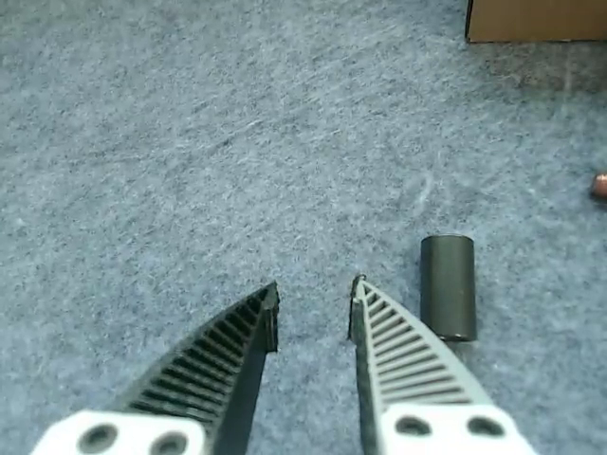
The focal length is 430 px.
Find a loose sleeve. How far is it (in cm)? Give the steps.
Position in the image: (448, 287)
Edge pixels: (448, 235), (448, 340)
Span in pixels = 340 - 235 = 105 px
True span ≈ 3.4 cm
Distance = focal length * true span / span in pixels = 430 * 3.4 / 105 = 13.9 cm
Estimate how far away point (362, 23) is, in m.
0.204
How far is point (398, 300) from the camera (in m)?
0.155
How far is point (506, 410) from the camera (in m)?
0.135
